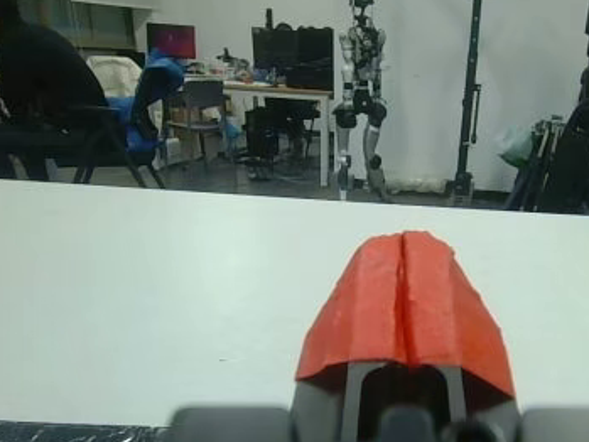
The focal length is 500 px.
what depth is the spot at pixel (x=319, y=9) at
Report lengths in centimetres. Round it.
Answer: roughly 368 cm
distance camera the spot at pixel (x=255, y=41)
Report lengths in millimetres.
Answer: roughly 3653 mm
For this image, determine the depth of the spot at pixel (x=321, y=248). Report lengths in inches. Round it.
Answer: roughly 21 in
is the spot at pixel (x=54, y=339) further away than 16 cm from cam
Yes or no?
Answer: yes
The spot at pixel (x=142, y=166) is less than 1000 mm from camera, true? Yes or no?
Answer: no
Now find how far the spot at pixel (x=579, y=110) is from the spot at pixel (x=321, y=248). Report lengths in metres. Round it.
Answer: roughly 1.63 m
